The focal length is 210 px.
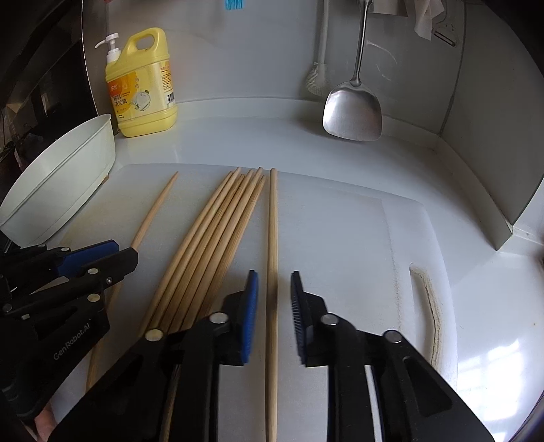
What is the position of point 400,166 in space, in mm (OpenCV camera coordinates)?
(189, -97, 258)

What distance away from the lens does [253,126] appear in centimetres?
32.1

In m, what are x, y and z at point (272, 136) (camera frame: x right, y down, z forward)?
(-0.001, -0.144, 0.292)

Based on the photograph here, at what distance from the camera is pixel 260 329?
0.368ft

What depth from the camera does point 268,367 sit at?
0.10m

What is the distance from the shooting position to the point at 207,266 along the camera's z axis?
13.2cm

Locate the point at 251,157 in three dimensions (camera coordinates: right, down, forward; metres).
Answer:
(-0.027, -0.093, 0.248)

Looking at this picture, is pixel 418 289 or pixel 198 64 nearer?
pixel 418 289

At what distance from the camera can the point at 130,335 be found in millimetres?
101

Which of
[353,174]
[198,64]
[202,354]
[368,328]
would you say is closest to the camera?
[202,354]

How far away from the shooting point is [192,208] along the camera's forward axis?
0.572ft

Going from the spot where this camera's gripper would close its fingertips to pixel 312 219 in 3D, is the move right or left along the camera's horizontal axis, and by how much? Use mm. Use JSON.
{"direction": "right", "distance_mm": 31}

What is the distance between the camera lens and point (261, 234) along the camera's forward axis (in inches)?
6.16

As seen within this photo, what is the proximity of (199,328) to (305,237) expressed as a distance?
0.343ft

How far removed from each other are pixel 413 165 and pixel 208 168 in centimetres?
30.1

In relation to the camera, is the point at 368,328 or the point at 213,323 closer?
the point at 213,323

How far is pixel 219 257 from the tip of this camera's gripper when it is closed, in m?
0.04

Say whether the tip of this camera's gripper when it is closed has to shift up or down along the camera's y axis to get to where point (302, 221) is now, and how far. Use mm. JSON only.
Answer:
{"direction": "up", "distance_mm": 45}

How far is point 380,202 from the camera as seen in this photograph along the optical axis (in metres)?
0.19

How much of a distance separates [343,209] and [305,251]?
0.06 metres

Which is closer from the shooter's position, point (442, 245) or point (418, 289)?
point (418, 289)

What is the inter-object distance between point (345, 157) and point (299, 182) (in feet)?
0.35

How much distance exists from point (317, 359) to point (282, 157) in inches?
9.02

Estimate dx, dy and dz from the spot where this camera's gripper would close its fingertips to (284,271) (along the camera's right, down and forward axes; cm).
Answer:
(0.6, -1.0, 0.8)

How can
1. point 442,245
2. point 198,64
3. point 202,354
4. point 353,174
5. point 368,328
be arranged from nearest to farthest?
1. point 202,354
2. point 368,328
3. point 442,245
4. point 353,174
5. point 198,64

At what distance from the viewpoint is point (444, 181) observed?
250mm

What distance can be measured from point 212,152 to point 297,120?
7.27 inches
